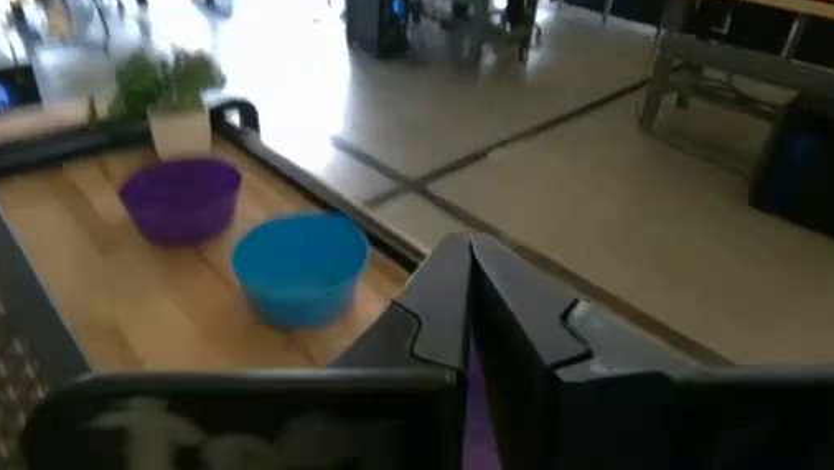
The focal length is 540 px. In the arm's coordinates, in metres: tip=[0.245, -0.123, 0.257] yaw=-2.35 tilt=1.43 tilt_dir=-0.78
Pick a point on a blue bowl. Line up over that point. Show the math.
Blue bowl: pixel (297, 258)
Spot straight below the gripper: below the picture
Error right in the picture ≈ -0.125 m
Error up in the picture ≈ 0.320 m
Picture right, in the arm's axes = (cos(yaw), sin(yaw)) = (cos(-2.35), sin(-2.35)) = (-0.703, -0.711)
Picture up, in the arm's axes = (-sin(yaw), cos(yaw)) = (0.711, -0.703)
Move = error right × picture right + error up × picture up = -0.125 × (-0.703, -0.711) + 0.320 × (0.711, -0.703) = (0.315, -0.136) m
Target = tip + move = (0.245, -0.123) + (0.315, -0.136) = (0.560, -0.259) m
Distance to move = √(0.315² + (-0.136)²) = 0.343 m
Lined up before the move (within 0.02 m)? 0.343 ≥ 0.02, so no
